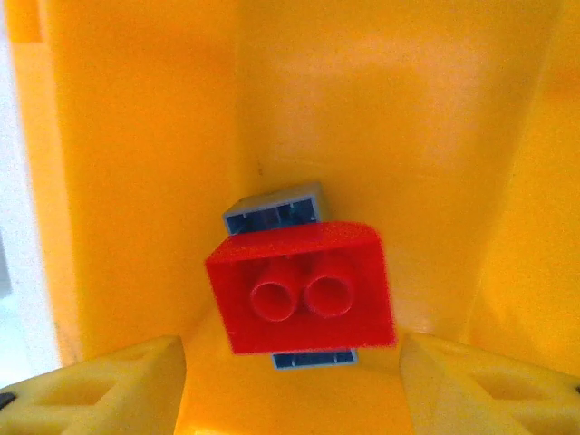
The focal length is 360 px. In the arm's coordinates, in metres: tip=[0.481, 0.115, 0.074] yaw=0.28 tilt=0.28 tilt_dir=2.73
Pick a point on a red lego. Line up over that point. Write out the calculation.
Red lego: at (303, 287)
Going straight down, the gripper lands at: (296, 339)
Offset right in the image ≈ 0.001 m
Offset up in the image ≈ 0.015 m
Image right, in the arm's axes = (cos(yaw), sin(yaw)) = (cos(0.28), sin(0.28)) = (0.961, 0.276)
Image up, in the arm's axes = (-sin(yaw), cos(yaw)) = (-0.276, 0.961)
Move = offset right × image right + offset up × image up = 0.001 × (0.961, 0.276) + 0.015 × (-0.276, 0.961) = (-0.003, 0.015) m
Goal = tip + move = (0.481, 0.115) + (-0.003, 0.015) = (0.478, 0.130) m
Length of the move = √((-0.003)² + 0.015²) = 0.015 m
Lined up already (within 0.02 m)? 0.015 < 0.02, so yes
